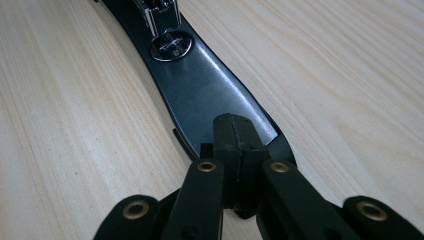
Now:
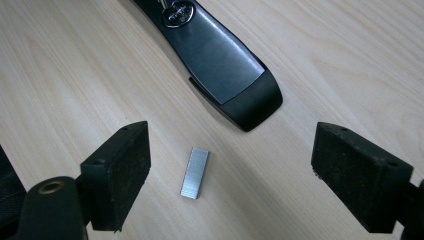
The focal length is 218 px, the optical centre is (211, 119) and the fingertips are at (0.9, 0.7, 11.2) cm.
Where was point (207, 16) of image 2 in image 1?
[208, 53]
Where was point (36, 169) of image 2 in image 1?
out of view
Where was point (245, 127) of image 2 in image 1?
[241, 214]
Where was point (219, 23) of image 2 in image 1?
[223, 64]
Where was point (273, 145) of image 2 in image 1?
out of view
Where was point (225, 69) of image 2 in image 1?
[224, 126]
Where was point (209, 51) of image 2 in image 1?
[205, 98]
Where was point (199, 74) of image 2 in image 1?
[187, 128]
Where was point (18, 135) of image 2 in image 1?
out of view
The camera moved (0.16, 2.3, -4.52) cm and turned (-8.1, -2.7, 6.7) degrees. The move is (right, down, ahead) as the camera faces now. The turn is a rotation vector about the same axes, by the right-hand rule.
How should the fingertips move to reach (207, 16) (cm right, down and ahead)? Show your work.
In image 1: (208, 53)
Lens distortion: small
Corrected for the turn = (208, 53) rotated by (8.1, 2.7, -6.7) degrees = (208, 18)
Parallax in y = 18 - 16 = 2 px, too small to triangulate
Estimated depth ~ 17.3 cm
Right of the camera = (x - centre x) * depth / focal length = (207 - 211) * 17.3 / 218 = -0.3 cm
Down from the camera = (y - centre y) * depth / focal length = (16 - 119) * 17.3 / 218 = -8.2 cm
Offset = (right, down, depth) - fingertips = (-0.3, -8.2, 17.3) - (0.9, 0.7, 11.2) = (-1.2, -8.9, 6.1) cm
Between the fingers? no
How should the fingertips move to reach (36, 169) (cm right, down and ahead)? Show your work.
In image 1: out of view, so can't triangulate
Estimated depth ~ 17.4 cm
Right of the camera = (x - centre x) * depth / focal length = (36 - 211) * 17.4 / 218 = -14.0 cm
Down from the camera = (y - centre y) * depth / focal length = (169 - 119) * 17.4 / 218 = 4.0 cm
Offset = (right, down, depth) - fingertips = (-14.0, 4.0, 17.4) - (0.9, 0.7, 11.2) = (-14.9, 3.3, 6.2) cm
Between the fingers? no
